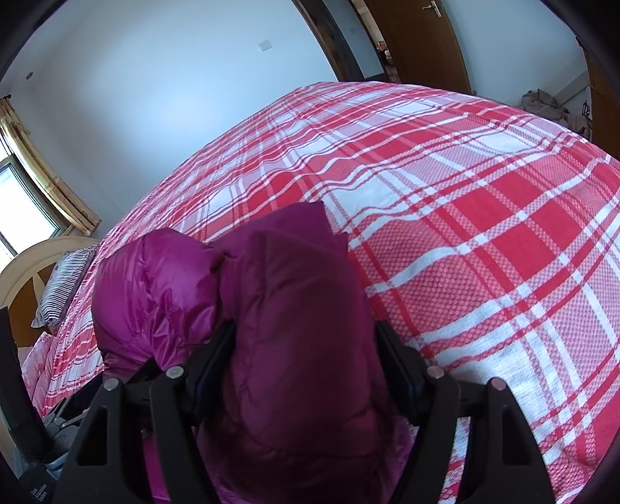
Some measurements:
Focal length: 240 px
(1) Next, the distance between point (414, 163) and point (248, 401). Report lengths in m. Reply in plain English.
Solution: Somewhere around 0.212 meters.
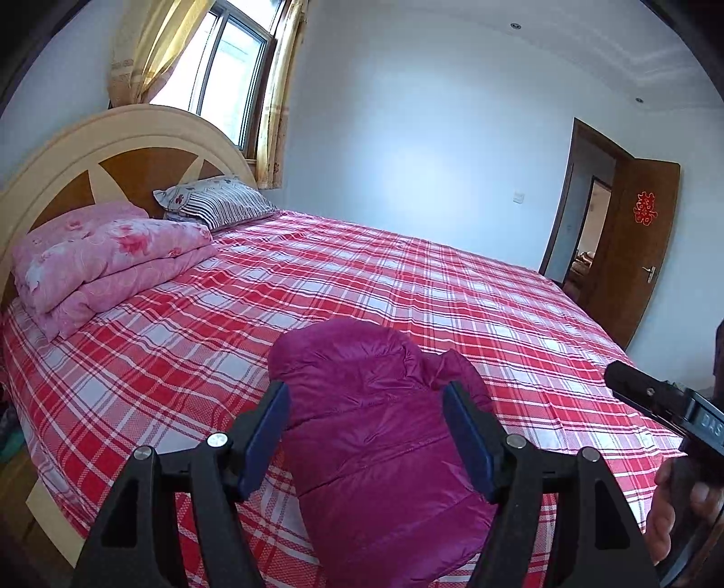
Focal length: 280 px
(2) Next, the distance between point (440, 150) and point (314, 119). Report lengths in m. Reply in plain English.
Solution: Somewhere around 1.128 meters.
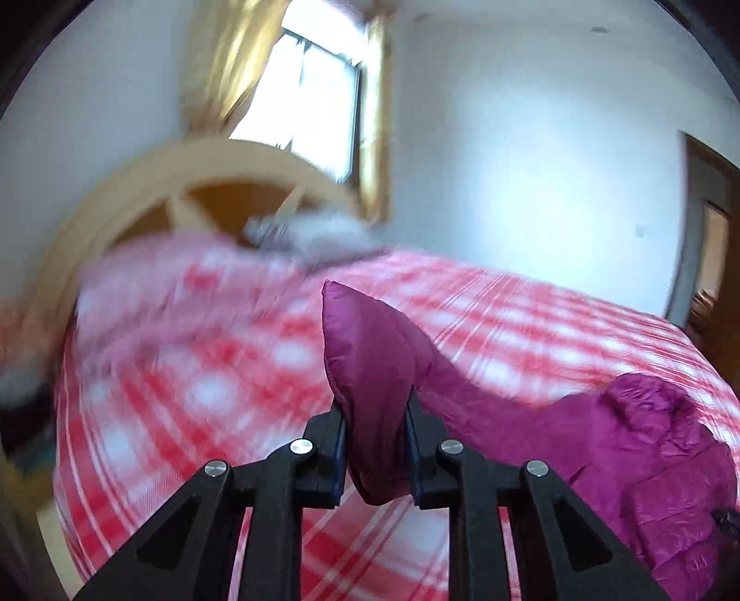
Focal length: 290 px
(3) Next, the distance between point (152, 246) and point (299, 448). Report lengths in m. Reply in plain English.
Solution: Somewhere around 0.894 meters.
